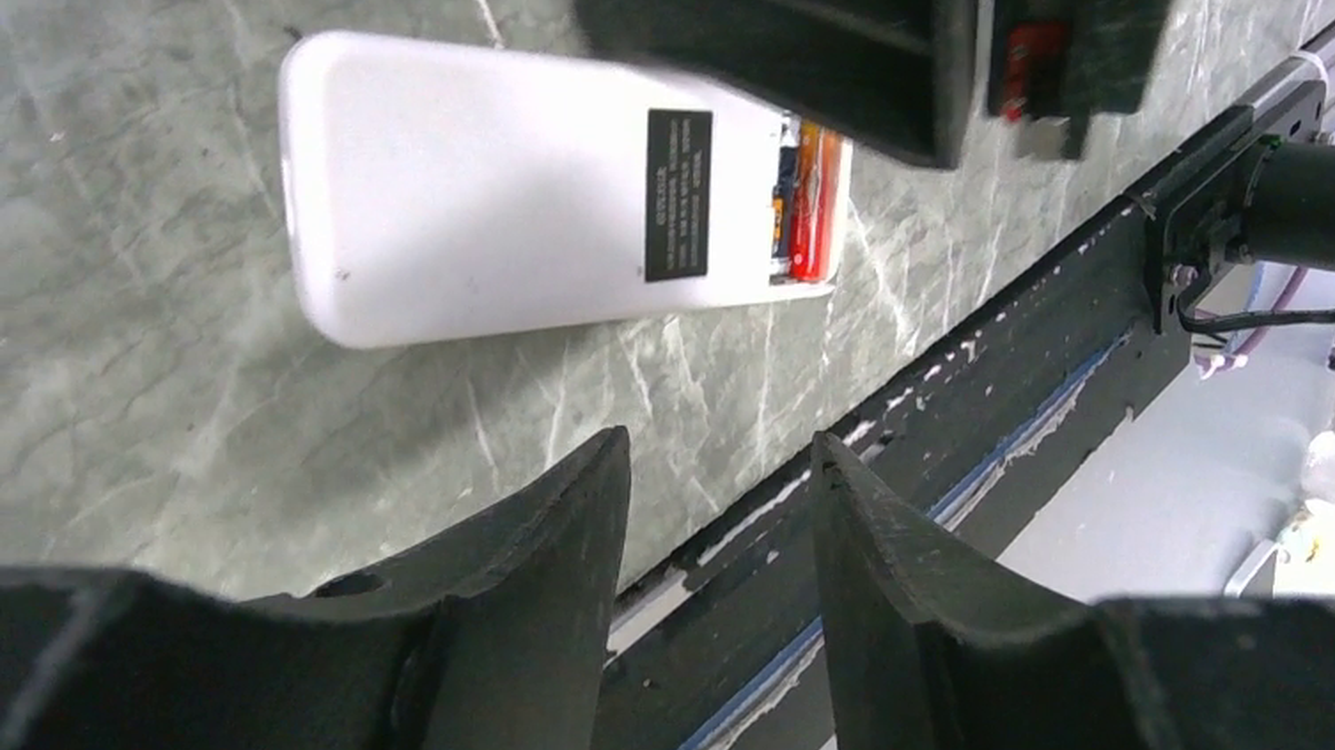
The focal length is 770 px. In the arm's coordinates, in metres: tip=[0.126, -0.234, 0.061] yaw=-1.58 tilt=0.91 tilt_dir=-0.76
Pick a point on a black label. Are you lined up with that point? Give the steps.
Black label: at (676, 128)
Where the gripper would land if lowered straight down: (585, 381)
Error right in the picture ≈ 0.012 m
Error up in the picture ≈ 0.059 m
Picture right, in the arm's axes = (cos(yaw), sin(yaw)) = (cos(-1.58), sin(-1.58)) = (-0.009, -1.000)
Picture up, in the arm's axes = (-sin(yaw), cos(yaw)) = (1.000, -0.009)
Move = error right * picture right + error up * picture up = 0.012 * (-0.009, -1.000) + 0.059 * (1.000, -0.009) = (0.059, -0.013) m
New position = tip + move = (0.126, -0.234) + (0.059, -0.013) = (0.185, -0.247) m
Distance to move = sqrt(0.059^2 + (-0.013)^2) = 0.060 m
Lined up (within 0.02 m)? 0.060 >= 0.02, so no
